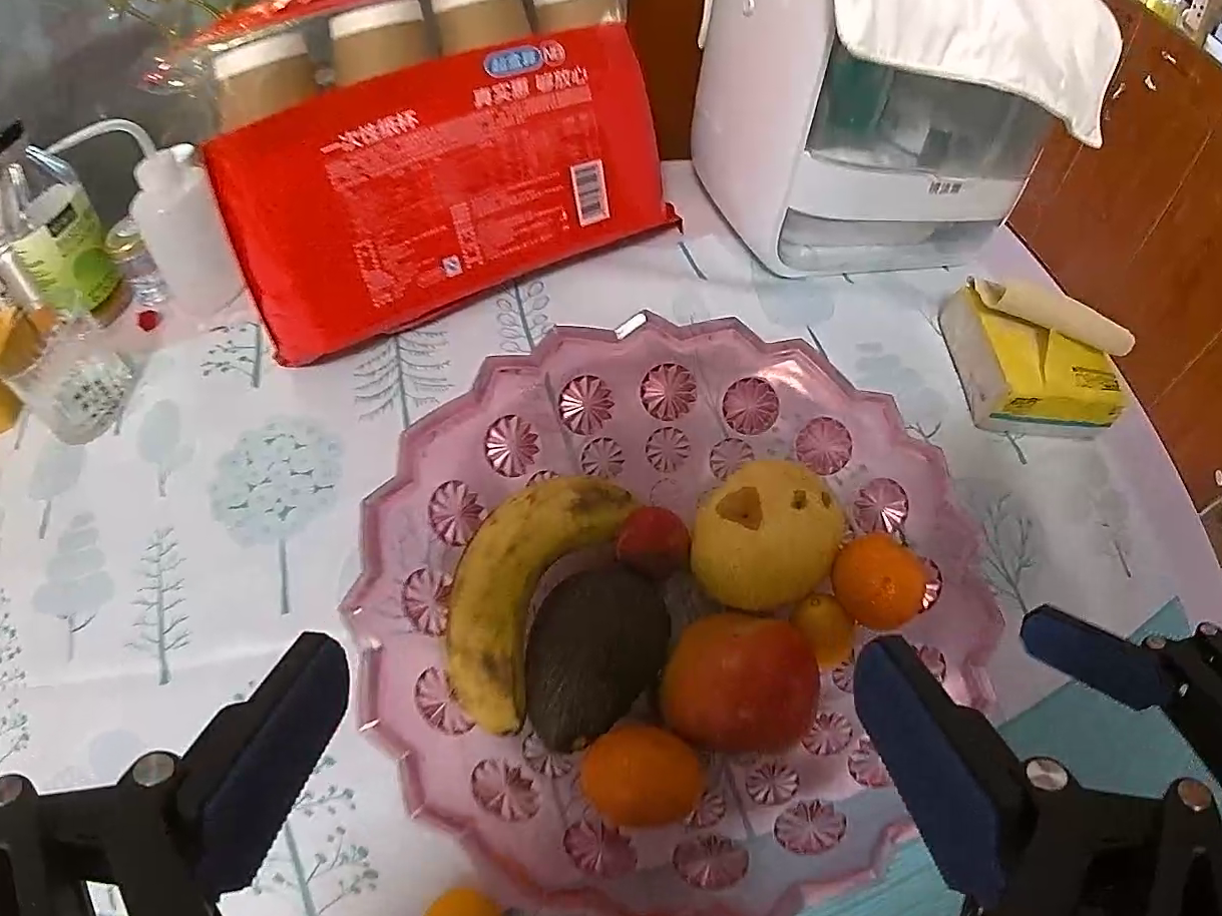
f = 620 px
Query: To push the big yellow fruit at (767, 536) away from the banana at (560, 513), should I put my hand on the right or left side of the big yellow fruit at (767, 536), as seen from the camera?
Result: left
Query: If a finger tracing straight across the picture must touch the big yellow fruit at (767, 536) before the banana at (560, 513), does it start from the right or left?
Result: right
